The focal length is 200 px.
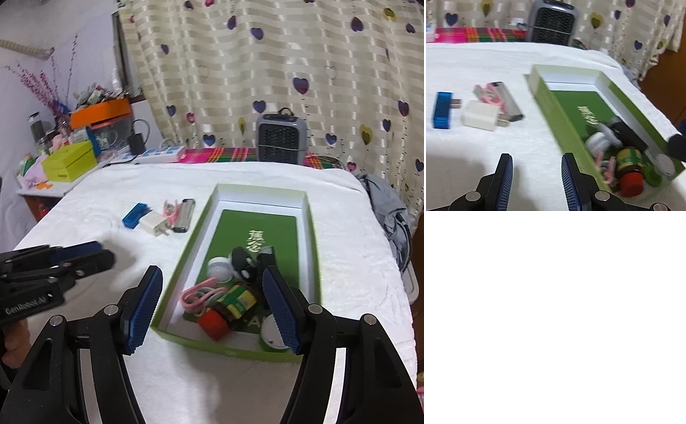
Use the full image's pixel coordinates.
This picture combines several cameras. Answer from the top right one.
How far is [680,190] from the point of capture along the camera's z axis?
0.23m

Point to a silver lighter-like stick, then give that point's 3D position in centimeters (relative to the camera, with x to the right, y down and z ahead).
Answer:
(508, 102), at (-6.5, -0.4, 26.0)

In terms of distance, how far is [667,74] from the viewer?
95.0 cm

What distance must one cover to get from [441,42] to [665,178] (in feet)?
1.70

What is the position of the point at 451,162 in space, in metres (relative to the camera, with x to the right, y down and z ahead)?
(-0.106, 0.058, 0.171)

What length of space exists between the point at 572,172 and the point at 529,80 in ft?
0.76

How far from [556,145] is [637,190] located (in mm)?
112

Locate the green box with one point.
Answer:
(562, 128)

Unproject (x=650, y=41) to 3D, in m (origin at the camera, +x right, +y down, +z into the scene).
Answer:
(0.491, -0.326, 0.874)

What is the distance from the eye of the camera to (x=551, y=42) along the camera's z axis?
0.45 metres

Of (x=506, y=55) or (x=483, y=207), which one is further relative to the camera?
(x=506, y=55)

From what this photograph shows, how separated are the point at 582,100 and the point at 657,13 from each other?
772mm

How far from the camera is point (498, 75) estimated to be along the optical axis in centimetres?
30.9

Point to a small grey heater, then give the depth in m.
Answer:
(554,20), 0.424 m

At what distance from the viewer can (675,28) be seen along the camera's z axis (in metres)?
0.84

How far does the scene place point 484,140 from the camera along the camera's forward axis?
207 millimetres

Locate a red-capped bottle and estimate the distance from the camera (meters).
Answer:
(629, 169), 0.197 meters

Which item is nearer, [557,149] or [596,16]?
[557,149]

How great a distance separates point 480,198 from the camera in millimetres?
73

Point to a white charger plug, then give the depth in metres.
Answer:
(481,115), 0.210 metres

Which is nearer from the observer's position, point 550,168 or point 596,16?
point 550,168

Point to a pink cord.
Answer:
(489, 93)

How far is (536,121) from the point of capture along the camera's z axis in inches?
10.08
